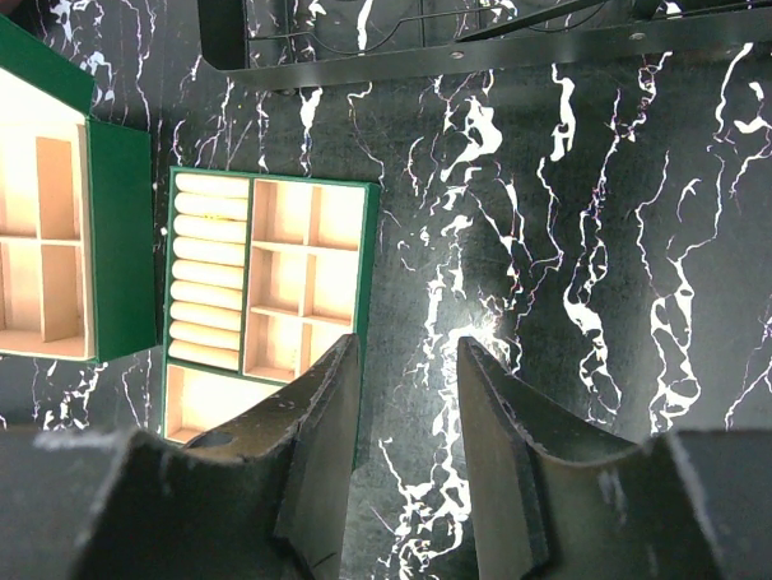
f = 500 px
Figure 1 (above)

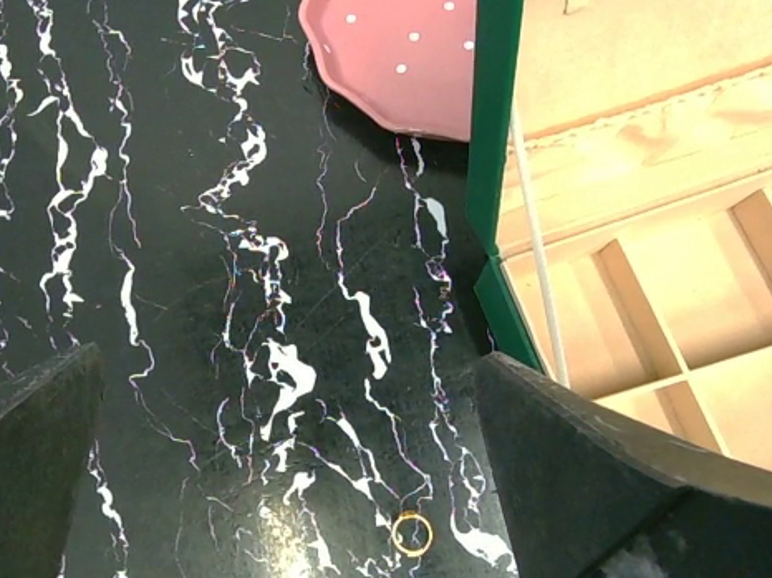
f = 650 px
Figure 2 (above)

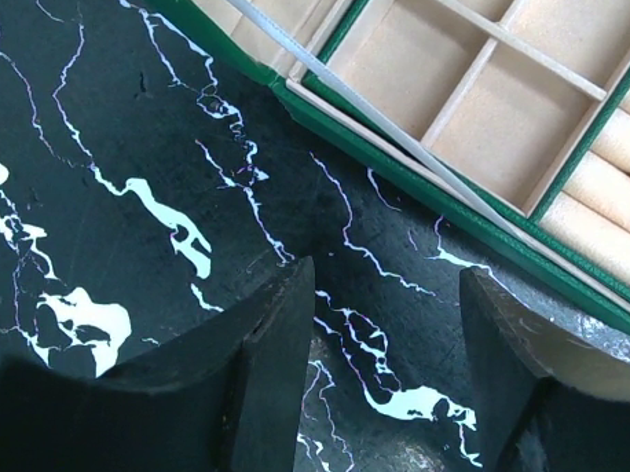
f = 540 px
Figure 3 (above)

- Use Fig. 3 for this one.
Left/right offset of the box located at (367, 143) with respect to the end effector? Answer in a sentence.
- The lateral offset of the box located at (367, 143) from the gripper fingertips is 0.8cm to the left.
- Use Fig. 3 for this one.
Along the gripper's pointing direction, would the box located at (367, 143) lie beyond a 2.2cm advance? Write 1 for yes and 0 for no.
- 1
